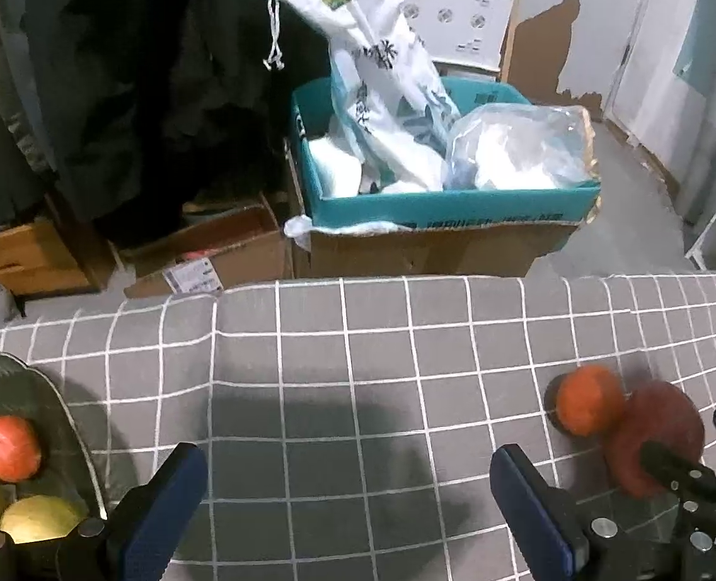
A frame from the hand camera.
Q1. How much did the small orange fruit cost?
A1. The photo can't show what the fruit cost.

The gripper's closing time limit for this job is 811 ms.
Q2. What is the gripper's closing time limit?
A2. The gripper's closing time limit is 811 ms.

Q3. distance camera the red fruit at (658,432)
A3. 16.0 centimeters.

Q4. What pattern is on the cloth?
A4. The cloth has a grid of thin white lines.

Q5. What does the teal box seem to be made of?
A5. Cardboard

Q6. Give the depth of point (626,351) relative to the camera.
A6. 24.7 centimeters.

Q7. Point (454,437) and the teal box at (450,211): which of them is farther from the lens?
A7. The teal box at (450,211).

